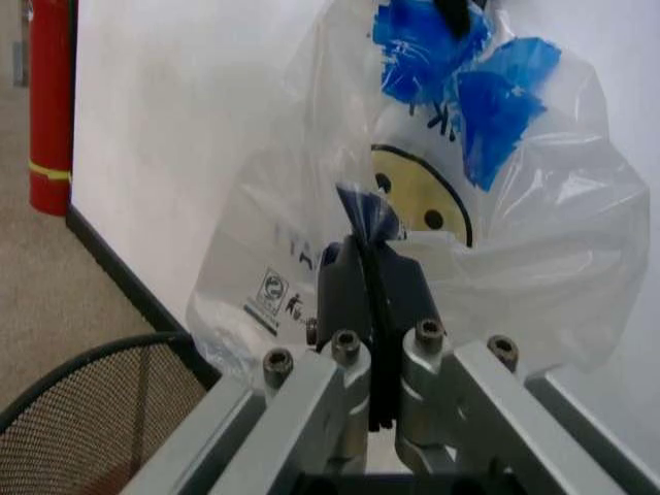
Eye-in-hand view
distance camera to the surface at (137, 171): 67.4 cm
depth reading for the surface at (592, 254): 31.0 cm
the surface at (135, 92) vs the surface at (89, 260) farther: the surface at (89, 260)
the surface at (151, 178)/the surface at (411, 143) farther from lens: the surface at (151, 178)
